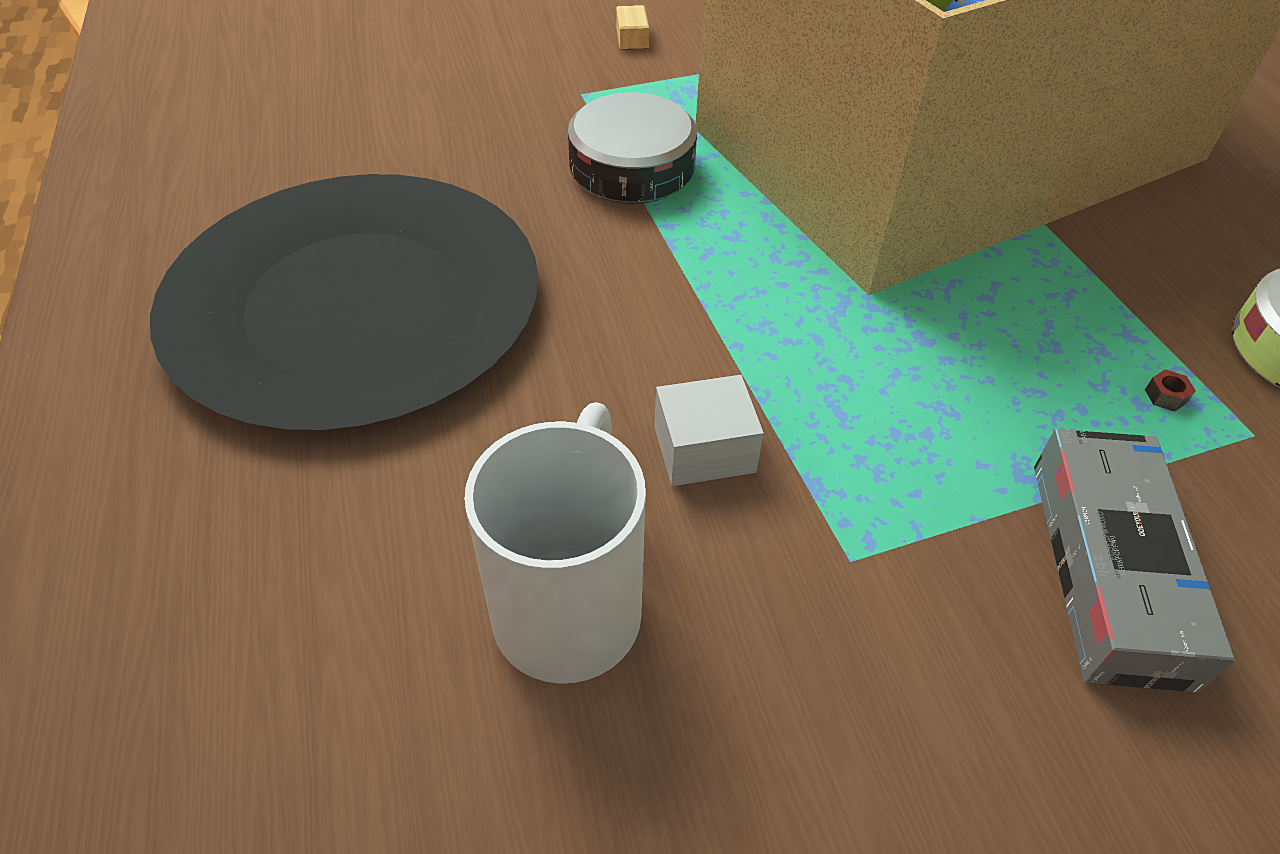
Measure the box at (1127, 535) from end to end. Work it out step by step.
Physical span ≈ 12.1 cm
Edges: (1103, 432), (1163, 689)
Apparent span = sqrt((1163 - 1103)^2 + (689 - 432)^2) = 264 px
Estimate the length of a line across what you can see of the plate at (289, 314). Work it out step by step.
Physical span ≈ 21.4 cm
Edges: (153, 347), (534, 256)
Apparent span = sqrt((534 - 153)^2 + (347 - 256)^2) = 392 px
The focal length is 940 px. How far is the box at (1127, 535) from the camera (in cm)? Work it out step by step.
Depth = focal length * physical span / apparent span = 940 * 12.1 / 264 = 43.1 cm
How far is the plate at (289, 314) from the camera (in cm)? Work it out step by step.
Depth = focal length * physical span / apparent span = 940 * 21.4 / 392 = 51.3 cm
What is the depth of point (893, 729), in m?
0.389
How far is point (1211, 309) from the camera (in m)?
0.558
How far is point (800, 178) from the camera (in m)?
0.579
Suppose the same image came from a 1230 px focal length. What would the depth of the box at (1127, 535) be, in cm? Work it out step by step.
Depth = focal length * physical span / apparent span = 1230 * 12.1 / 264 = 56.4 cm
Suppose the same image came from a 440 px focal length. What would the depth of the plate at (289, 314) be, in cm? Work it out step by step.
Depth = focal length * physical span / apparent span = 440 * 21.4 / 392 = 24.0 cm
